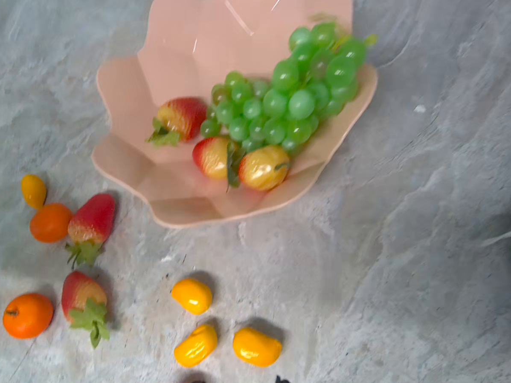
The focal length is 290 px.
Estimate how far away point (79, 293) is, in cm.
26.8
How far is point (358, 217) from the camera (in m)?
0.256
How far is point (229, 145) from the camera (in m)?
0.252
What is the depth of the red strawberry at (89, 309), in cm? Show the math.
Actual size ~ 3.9 cm
Opposite edges: (63, 311), (106, 308)
Size in the image = sqrt((106 - 63)**2 + (311 - 308)**2) = 43 px
Depth = focal length * actual size / size in the image = 290 * 3.9 / 43 = 26.3 cm
